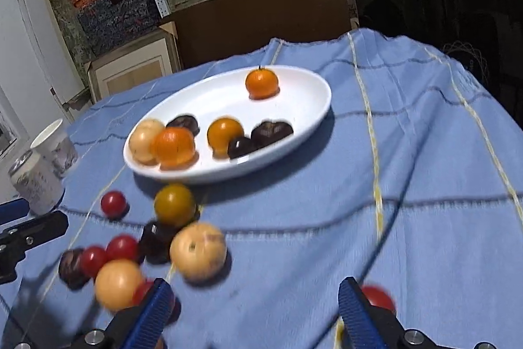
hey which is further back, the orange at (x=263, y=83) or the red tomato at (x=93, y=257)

orange

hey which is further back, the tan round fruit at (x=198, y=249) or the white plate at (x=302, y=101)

white plate

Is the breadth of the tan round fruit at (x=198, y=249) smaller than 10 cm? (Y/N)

Y

